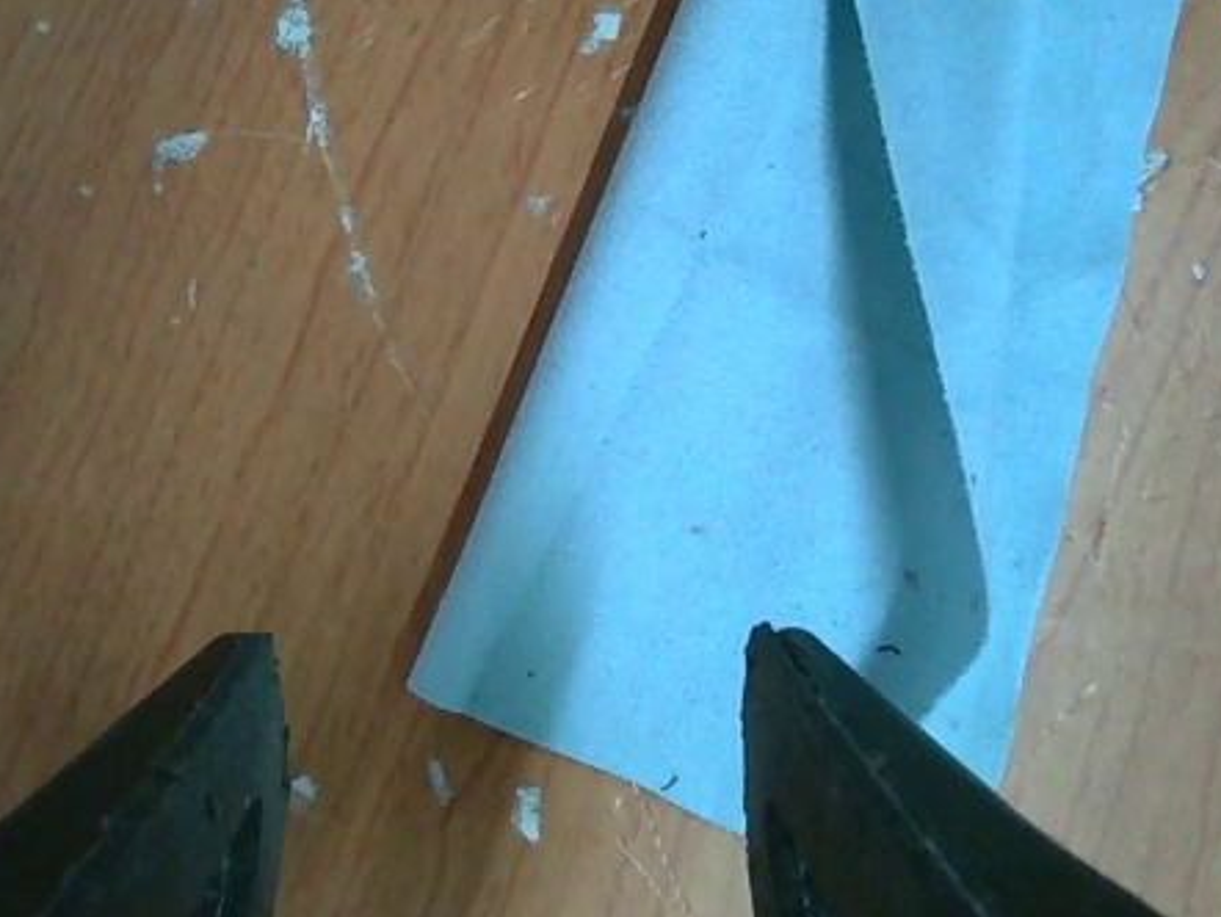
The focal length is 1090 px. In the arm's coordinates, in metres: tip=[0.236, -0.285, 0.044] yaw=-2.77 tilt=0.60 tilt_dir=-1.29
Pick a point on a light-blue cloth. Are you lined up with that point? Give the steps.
Light-blue cloth: pixel (802, 410)
Where the gripper would land if it went straight down: (496, 646)
Error right in the picture ≈ 0.039 m
Error up in the picture ≈ 0.028 m
Picture right, in the arm's axes = (cos(yaw), sin(yaw)) = (cos(-2.77), sin(-2.77)) = (-0.932, -0.363)
Picture up, in the arm's axes = (-sin(yaw), cos(yaw)) = (0.363, -0.932)
Move = error right × picture right + error up × picture up = 0.039 × (-0.932, -0.363) + 0.028 × (0.363, -0.932) = (-0.026, -0.040) m
Goal = tip + move = (0.236, -0.285) + (-0.026, -0.040) = (0.210, -0.325) m
Distance to move = √((-0.026)² + (-0.040)²) = 0.048 m
Lined up (within 0.02 m)? 0.048 ≥ 0.02, so no
